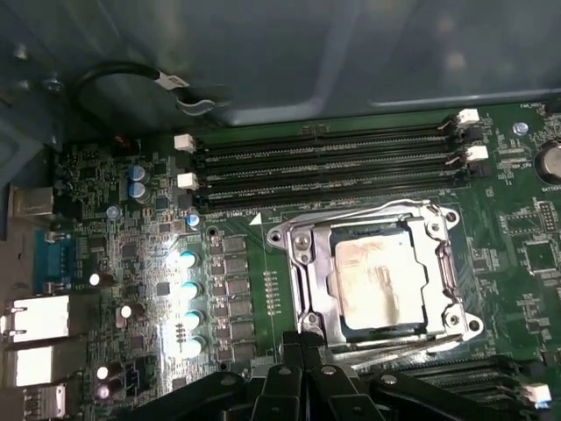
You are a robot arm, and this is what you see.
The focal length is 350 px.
depth at pixel 337,351 ... 168 millimeters
distance from camera to pixel 533,246 ... 184 millimeters
pixel 52,191 observed depth ... 155 millimeters
depth reading for pixel 491,323 ... 175 millimeters
pixel 248,251 z distance from camera ... 178 millimeters
camera-to-pixel 334,351 distance ... 168 millimeters
depth to pixel 487,232 ... 185 millimeters
